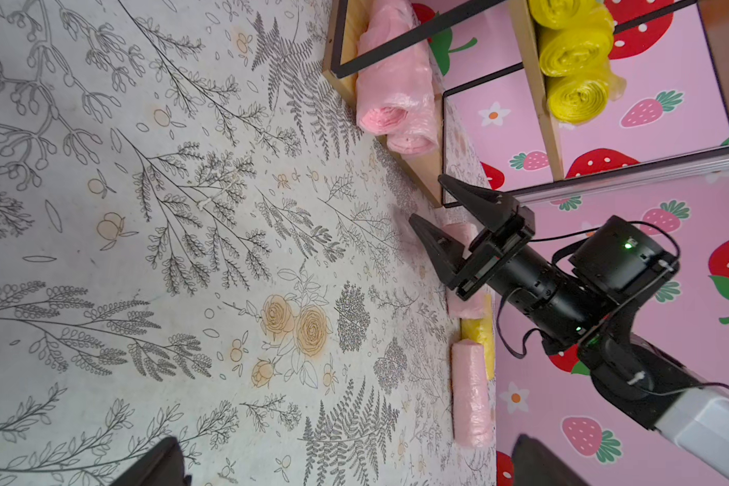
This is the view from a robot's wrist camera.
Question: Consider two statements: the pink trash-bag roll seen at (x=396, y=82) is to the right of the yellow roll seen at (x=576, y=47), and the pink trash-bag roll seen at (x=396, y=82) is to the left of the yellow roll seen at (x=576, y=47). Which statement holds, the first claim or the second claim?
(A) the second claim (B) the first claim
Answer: (A) the second claim

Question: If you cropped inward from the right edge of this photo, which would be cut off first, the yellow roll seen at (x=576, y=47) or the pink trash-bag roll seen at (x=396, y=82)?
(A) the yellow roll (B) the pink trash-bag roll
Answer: (A) the yellow roll

